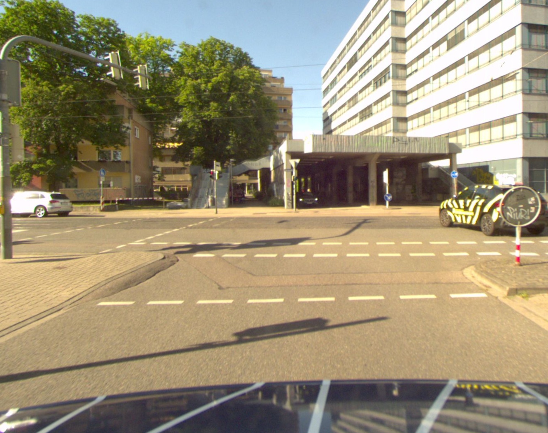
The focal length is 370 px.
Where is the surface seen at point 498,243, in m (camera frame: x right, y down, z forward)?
(6.26, 0.77, 9.70)

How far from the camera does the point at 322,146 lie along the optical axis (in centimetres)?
3017

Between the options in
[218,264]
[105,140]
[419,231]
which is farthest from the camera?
[105,140]

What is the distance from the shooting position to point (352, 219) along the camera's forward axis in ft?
58.8

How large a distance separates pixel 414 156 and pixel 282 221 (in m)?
23.5

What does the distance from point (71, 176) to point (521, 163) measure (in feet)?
125

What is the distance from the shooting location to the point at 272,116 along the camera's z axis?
179 feet

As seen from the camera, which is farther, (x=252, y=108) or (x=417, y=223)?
(x=252, y=108)

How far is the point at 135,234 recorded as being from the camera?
14840 mm

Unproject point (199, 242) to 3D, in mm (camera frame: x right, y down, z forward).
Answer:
(-2149, 779, 11944)

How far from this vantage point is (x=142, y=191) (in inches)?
1746

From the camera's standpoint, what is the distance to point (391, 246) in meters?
10.00

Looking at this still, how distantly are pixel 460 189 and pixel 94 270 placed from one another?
34.9 m

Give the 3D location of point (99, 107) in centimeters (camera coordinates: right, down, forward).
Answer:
(-1455, -944, 3403)

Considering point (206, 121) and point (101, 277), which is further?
point (206, 121)

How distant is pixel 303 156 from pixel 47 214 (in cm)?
2079

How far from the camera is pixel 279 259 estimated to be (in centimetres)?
891

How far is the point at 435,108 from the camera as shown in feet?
141

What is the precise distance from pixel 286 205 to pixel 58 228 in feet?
65.1

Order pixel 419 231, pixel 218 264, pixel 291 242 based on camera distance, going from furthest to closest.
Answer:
pixel 419 231, pixel 291 242, pixel 218 264

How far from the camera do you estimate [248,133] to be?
49474 mm

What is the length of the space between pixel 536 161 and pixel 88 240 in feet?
107
